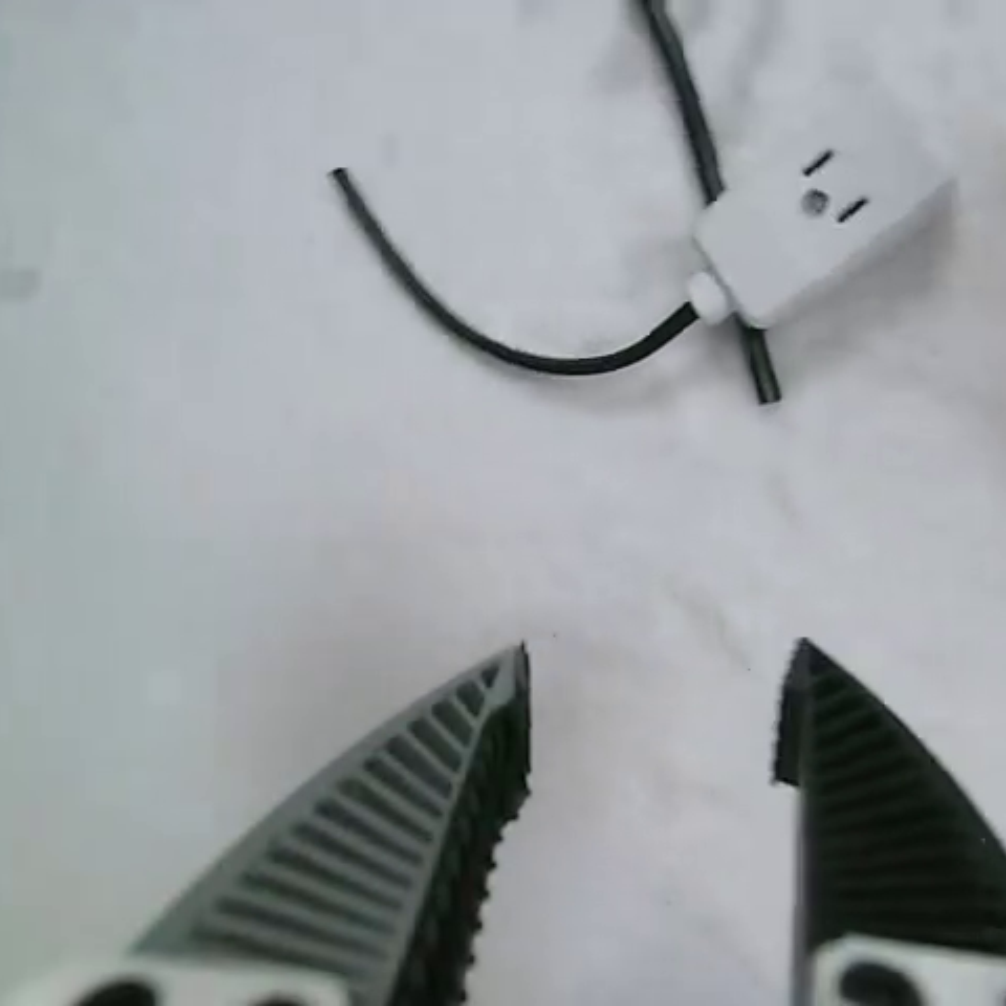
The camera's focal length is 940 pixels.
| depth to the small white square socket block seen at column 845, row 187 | 0.187 metres. |
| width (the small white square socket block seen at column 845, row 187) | 0.029 metres. |
